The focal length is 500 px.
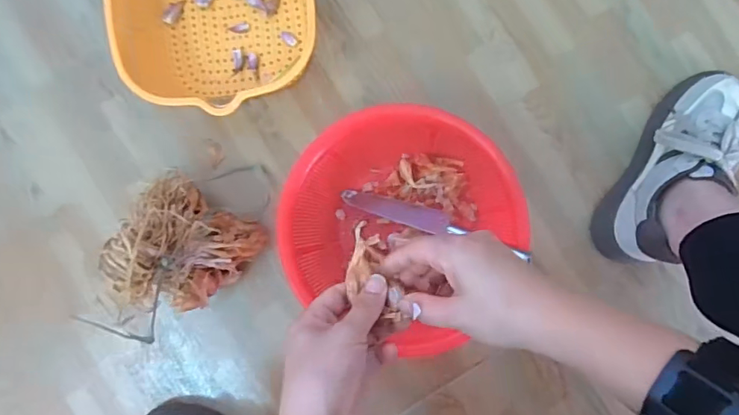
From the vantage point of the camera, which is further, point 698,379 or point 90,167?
point 90,167

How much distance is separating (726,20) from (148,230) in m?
0.68

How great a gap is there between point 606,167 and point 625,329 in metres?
0.34

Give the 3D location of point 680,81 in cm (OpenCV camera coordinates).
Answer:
(36.7, -14.8, 58.2)

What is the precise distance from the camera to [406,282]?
1.207 feet

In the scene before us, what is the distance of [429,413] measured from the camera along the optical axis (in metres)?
0.61

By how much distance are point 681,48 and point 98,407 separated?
84.6 centimetres

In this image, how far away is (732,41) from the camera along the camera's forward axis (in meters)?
0.58

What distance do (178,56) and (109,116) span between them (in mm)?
121

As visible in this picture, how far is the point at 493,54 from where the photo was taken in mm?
616

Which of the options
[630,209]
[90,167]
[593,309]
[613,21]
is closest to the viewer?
[593,309]

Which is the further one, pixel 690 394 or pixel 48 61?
pixel 48 61

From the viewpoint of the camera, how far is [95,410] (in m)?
0.66

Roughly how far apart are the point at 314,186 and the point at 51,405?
460 millimetres

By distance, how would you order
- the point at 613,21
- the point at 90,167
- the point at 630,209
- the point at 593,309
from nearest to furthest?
the point at 593,309 → the point at 630,209 → the point at 613,21 → the point at 90,167

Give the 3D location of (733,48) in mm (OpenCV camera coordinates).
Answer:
(427, -186, 578)

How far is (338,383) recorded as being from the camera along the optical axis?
29.5cm

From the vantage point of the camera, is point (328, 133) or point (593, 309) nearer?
point (593, 309)

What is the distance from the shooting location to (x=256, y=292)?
2.150 ft

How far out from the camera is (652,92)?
0.59 meters

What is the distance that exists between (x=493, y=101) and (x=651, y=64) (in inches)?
7.41

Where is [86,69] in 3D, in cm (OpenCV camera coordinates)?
(-36.9, -18.0, 68.0)

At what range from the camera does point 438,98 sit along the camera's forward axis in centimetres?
63.0
